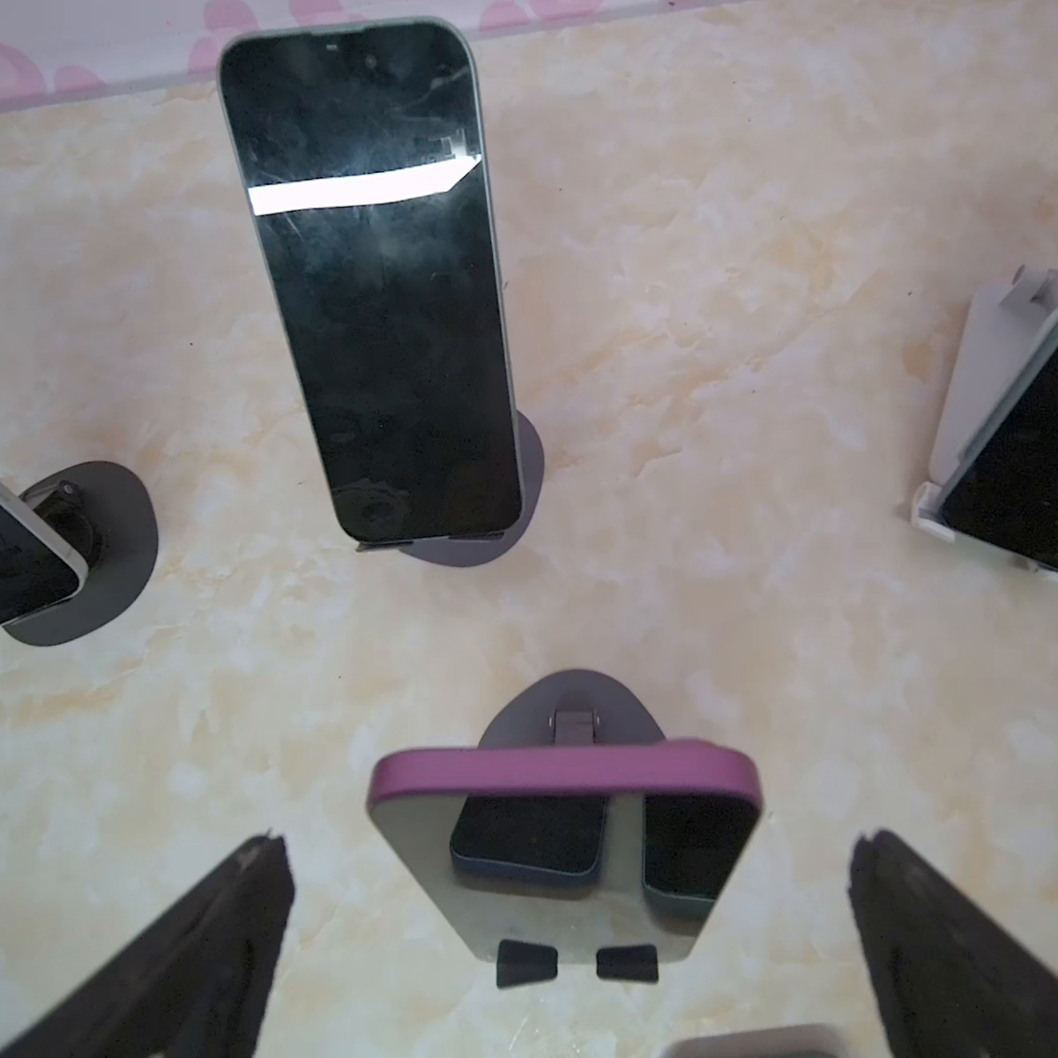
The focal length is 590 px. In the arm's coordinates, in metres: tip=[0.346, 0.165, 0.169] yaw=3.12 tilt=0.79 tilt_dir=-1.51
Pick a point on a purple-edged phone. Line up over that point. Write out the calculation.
Purple-edged phone: pixel (567, 852)
Where the gripper would land: (565, 851)
Offset right in the picture ≈ 0.000 m
Offset up in the picture ≈ -0.001 m
Picture right, in the arm's axes = (cos(yaw), sin(yaw)) = (cos(3.12), sin(3.12)) = (-1.000, 0.022)
Picture up, in the arm's axes = (-sin(yaw), cos(yaw)) = (-0.022, -1.000)
Move = offset right × picture right + offset up × picture up = 0.000 × (-1.000, 0.022) + (-0.001) × (-0.022, -1.000) = (0.000, 0.001) m
New position = tip + move = (0.346, 0.165) + (0.000, 0.001) = (0.346, 0.166) m
Length of the move = √(0.000² + 0.001²) = 0.001 m
Lined up to begin with (within 0.02 m)? 0.001 < 0.02, so yes
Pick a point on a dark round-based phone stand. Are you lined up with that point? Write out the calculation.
Dark round-based phone stand: pixel (571, 711)
Where the gripper would land: (565, 851)
Offset right in the picture ≈ -0.007 m
Offset up in the picture ≈ 0.030 m
Picture right, in the arm's axes = (cos(yaw), sin(yaw)) = (cos(3.12), sin(3.12)) = (-1.000, 0.022)
Picture up, in the arm's axes = (-sin(yaw), cos(yaw)) = (-0.022, -1.000)
Move = offset right × picture right + offset up × picture up = -0.007 × (-1.000, 0.022) + 0.030 × (-0.022, -1.000) = (0.006, -0.030) m
New position = tip + move = (0.346, 0.165) + (0.006, -0.030) = (0.352, 0.135) m
Length of the move = √(0.006² + (-0.030)²) = 0.031 m
Lined up (within 0.02 m)? 0.031 ≥ 0.02, so no
